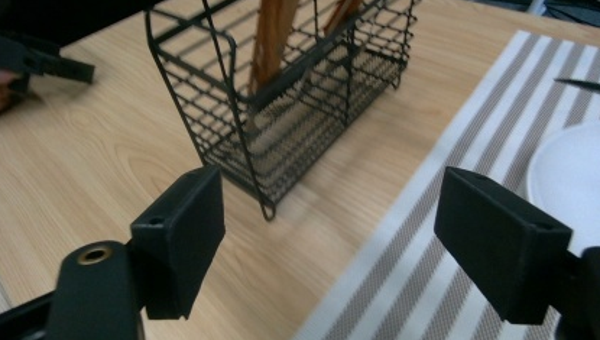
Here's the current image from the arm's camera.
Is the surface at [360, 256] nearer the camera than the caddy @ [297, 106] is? yes
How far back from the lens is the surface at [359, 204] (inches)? 9.7 inches
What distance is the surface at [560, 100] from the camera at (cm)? 30.3 centimeters
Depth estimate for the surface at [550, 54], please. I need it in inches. 13.9 inches
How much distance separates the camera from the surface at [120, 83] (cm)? 37.7 centimeters
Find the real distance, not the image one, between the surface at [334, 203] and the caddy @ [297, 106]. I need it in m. 0.122 meters
